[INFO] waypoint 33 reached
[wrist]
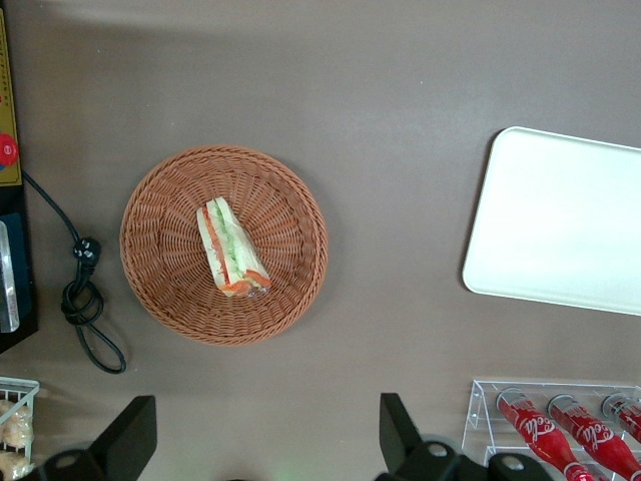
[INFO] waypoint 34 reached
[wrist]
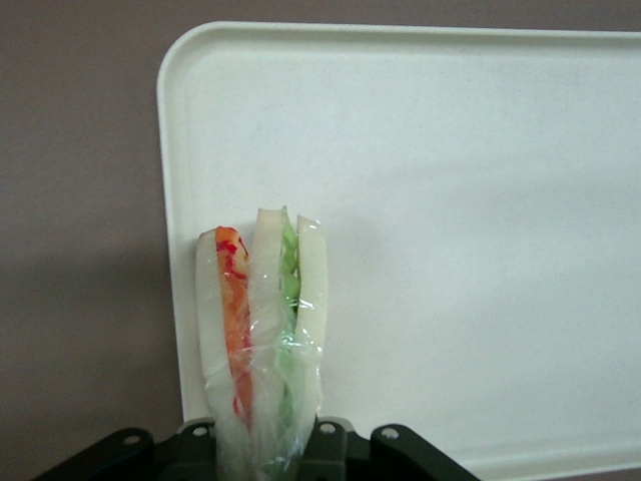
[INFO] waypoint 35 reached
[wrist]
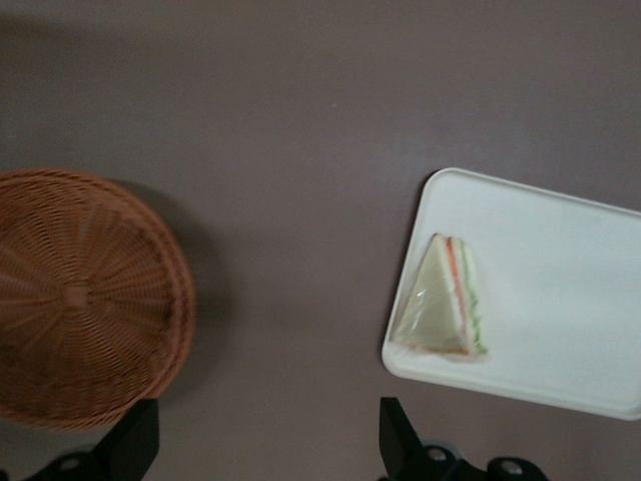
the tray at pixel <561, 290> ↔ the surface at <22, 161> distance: 67 cm
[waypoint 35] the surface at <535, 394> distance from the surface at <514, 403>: 3 cm
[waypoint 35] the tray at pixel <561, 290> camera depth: 49 cm
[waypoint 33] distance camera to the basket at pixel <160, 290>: 57 cm
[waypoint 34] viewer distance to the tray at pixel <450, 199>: 23 cm
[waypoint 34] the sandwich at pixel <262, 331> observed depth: 13 cm
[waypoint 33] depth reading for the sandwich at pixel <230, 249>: 51 cm
